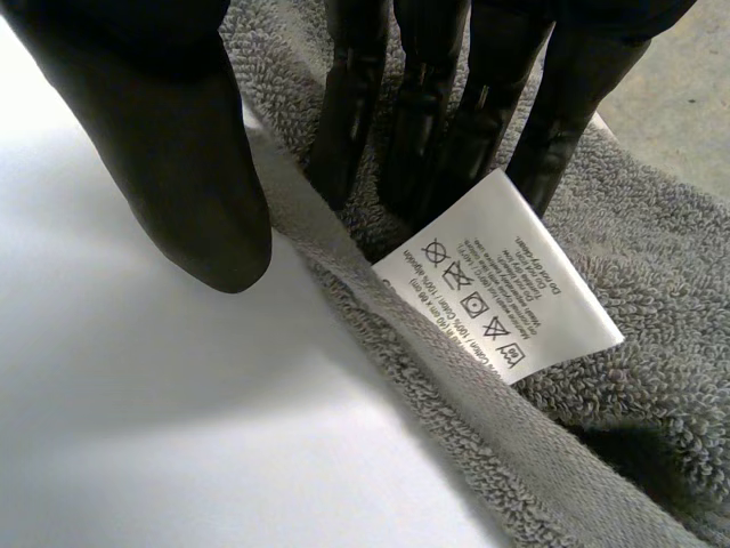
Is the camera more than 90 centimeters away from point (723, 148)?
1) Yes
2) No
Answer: 2)
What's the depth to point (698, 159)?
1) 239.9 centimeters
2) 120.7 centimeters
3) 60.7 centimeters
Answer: 3)
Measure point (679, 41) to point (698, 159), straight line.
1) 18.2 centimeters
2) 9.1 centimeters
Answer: 1)
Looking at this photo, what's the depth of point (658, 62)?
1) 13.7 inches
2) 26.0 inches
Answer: 2)
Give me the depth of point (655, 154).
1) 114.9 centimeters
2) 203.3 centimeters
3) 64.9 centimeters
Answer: 3)
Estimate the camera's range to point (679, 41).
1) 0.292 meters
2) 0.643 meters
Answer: 2)
